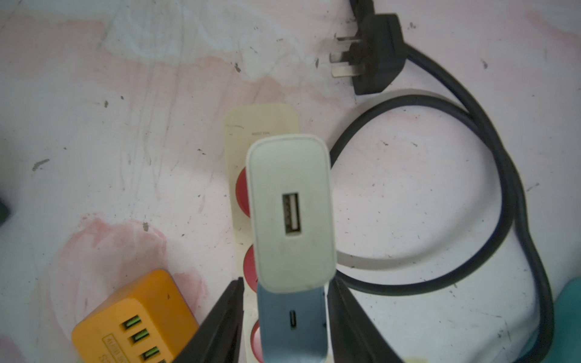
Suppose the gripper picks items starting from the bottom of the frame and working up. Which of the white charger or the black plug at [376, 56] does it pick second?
The black plug
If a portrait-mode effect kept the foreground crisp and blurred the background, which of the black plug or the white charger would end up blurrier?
The black plug
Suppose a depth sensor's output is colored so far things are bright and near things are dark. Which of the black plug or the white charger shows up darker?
The white charger
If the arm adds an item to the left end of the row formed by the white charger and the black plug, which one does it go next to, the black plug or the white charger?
The white charger
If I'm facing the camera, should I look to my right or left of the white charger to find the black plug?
Left
